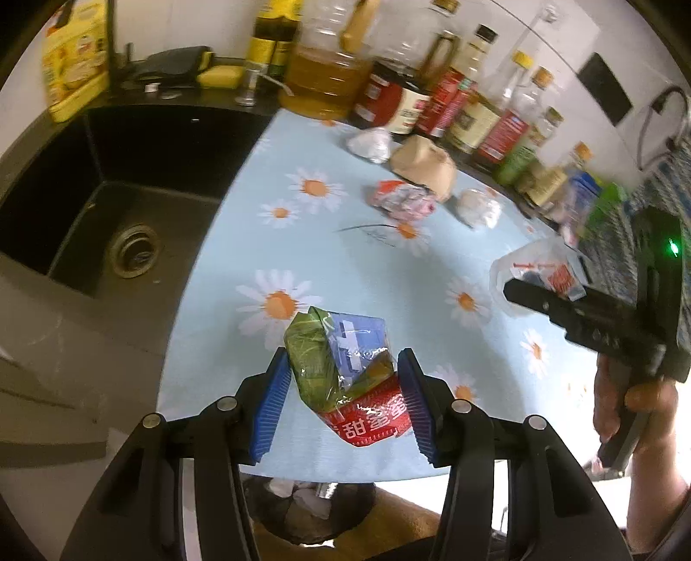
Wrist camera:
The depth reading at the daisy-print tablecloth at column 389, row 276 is 23.8 cm.
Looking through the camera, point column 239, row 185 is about 22.9 cm away.
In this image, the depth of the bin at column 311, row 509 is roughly 40.9 cm.
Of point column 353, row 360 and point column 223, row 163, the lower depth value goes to point column 353, row 360.
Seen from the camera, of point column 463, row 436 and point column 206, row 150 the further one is point column 206, row 150.
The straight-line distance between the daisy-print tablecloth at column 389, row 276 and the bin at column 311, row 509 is 51.2 cm.
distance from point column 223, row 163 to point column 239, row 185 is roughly 19.3 cm
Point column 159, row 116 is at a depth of 27.2 cm.
